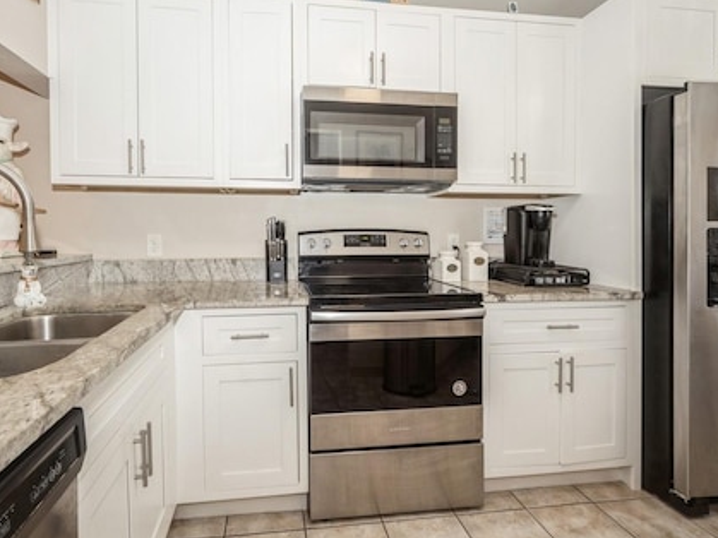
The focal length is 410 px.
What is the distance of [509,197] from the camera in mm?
2637

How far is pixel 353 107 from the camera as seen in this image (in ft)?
6.27

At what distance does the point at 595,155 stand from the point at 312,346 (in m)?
1.78

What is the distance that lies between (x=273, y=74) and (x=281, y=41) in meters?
0.16

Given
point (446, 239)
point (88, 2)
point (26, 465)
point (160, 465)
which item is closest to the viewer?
point (26, 465)

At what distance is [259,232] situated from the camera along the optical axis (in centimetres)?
230

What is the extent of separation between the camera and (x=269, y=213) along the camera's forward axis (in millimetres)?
2303

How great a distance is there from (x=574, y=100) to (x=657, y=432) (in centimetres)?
169

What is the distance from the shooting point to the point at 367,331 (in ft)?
5.72

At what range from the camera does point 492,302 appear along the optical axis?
1963mm

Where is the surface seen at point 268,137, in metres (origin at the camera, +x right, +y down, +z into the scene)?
(-0.46, -0.65, 1.96)

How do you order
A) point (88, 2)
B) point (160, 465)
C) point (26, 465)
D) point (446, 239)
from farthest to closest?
point (446, 239) > point (88, 2) > point (160, 465) > point (26, 465)

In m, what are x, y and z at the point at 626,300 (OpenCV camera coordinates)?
(1.23, 0.14, 2.11)

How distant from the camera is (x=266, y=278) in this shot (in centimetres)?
227

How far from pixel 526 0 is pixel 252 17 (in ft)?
5.51

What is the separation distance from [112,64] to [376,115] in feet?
4.15

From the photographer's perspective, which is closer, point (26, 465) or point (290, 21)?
point (26, 465)

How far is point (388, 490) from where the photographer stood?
1.81 m

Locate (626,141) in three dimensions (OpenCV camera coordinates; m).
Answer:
(1.25, -0.62, 2.10)

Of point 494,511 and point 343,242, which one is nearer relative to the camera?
point 494,511

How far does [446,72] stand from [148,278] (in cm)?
194

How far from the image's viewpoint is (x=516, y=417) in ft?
6.66
